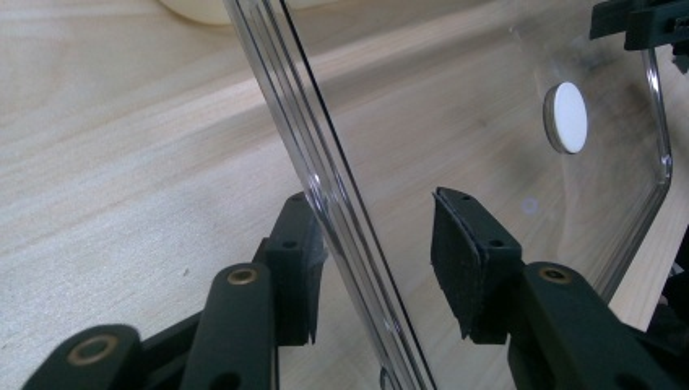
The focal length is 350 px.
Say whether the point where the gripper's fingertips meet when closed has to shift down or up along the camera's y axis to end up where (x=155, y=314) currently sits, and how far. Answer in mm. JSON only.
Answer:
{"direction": "down", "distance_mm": 30}

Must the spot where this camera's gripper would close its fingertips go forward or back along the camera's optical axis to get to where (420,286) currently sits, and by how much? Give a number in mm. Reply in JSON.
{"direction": "forward", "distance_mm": 39}

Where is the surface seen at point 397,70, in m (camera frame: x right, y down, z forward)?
(0.029, -0.069, 0.194)

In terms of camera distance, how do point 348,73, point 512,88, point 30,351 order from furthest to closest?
1. point 512,88
2. point 348,73
3. point 30,351

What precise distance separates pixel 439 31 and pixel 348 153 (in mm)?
122

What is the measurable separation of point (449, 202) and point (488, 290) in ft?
0.080

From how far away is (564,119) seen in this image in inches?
9.70

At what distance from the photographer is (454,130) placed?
0.198 m

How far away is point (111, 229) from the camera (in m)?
0.114

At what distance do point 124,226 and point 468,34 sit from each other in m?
0.231

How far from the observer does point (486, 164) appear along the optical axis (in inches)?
7.92

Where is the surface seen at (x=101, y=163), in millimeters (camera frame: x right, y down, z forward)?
(-83, -11, 119)

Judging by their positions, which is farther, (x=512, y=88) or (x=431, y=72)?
(x=512, y=88)

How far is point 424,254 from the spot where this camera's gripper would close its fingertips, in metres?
0.060

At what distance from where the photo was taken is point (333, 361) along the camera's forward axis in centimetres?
12.5

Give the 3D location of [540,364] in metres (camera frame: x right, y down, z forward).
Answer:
(0.035, 0.030, 0.062)

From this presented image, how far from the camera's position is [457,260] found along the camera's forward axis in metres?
0.080

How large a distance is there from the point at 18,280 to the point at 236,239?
0.201ft

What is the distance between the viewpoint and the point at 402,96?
0.188m

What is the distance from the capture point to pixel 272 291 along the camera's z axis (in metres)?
0.066

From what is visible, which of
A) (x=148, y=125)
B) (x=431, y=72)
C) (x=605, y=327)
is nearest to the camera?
(x=605, y=327)

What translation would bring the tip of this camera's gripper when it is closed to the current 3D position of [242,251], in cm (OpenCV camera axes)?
(-4.7, 1.3, 1.5)

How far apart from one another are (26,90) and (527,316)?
161mm

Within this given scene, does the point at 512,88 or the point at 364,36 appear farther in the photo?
the point at 512,88

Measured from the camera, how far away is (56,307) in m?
0.101

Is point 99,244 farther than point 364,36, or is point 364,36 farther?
point 364,36

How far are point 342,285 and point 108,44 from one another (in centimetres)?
12.8
